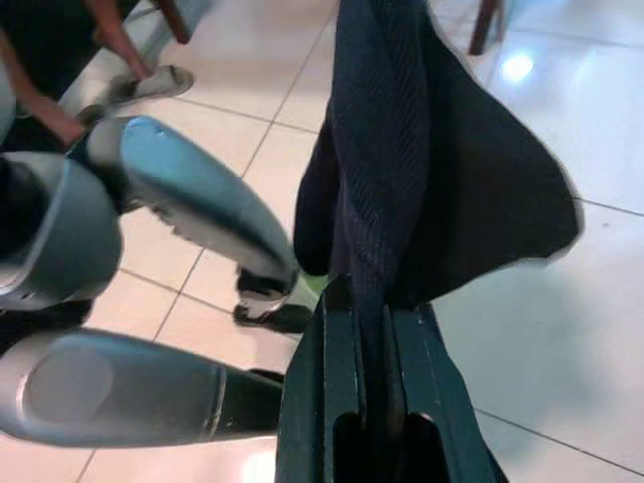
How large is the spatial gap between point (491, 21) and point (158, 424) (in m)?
1.147

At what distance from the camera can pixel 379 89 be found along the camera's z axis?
88mm

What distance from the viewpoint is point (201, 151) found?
16.33 inches

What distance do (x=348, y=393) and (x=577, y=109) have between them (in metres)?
1.149

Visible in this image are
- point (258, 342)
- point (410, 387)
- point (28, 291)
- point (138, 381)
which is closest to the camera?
point (410, 387)

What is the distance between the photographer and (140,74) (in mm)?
1252

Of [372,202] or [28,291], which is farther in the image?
[28,291]

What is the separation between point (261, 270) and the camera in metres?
0.544

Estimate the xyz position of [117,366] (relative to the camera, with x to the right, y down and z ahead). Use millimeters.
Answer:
(-163, 104, 322)

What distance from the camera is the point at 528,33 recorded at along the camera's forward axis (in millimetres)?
1107

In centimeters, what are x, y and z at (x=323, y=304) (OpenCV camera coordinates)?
(0.0, 1.3, 8.1)

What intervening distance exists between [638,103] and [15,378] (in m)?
1.246

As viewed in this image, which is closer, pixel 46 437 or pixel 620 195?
pixel 46 437

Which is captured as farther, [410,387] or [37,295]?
[37,295]

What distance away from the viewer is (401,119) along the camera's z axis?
90 millimetres

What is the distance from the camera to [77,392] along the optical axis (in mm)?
301

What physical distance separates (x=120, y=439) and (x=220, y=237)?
8.30 inches

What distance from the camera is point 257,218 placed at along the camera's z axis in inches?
19.01

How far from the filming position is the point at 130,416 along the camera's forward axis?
1.094 feet

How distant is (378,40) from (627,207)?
1.010 metres

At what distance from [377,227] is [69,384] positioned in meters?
0.312

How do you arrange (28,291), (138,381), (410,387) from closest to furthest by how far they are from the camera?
1. (410,387)
2. (28,291)
3. (138,381)

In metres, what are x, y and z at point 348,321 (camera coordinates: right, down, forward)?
(0.005, 0.016, 0.077)
